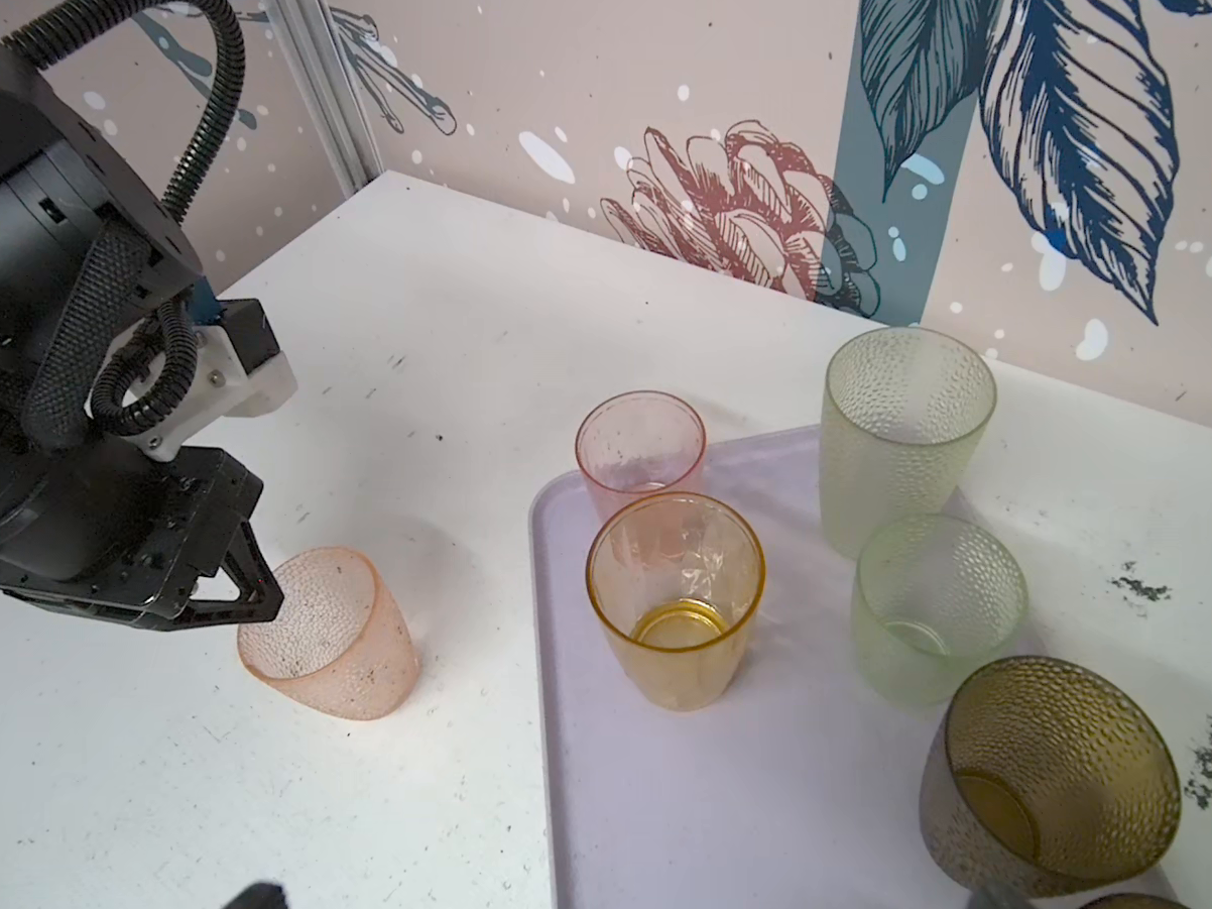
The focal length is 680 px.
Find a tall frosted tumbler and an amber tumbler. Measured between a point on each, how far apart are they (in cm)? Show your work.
Tall frosted tumbler: pixel (909, 386), depth ≈ 38.1 cm
Amber tumbler: pixel (1050, 794), depth ≈ 30.7 cm
Gap in the image plane ≈ 18.9 cm
Depth gap = 38.1 − 30.7 = 7.4 cm
Distance = √(gap in the image plane² + depth gap²) = √(18.9² + 7.4²) = 20.3 cm
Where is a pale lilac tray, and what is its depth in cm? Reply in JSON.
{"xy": [754, 891], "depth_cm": 32.1}
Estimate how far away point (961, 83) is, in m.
0.421
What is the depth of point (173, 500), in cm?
27.3
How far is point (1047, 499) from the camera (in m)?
0.427
